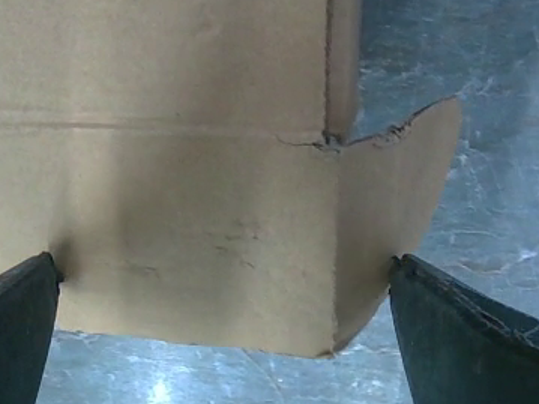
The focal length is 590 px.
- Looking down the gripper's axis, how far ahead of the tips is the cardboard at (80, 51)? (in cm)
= 2.9
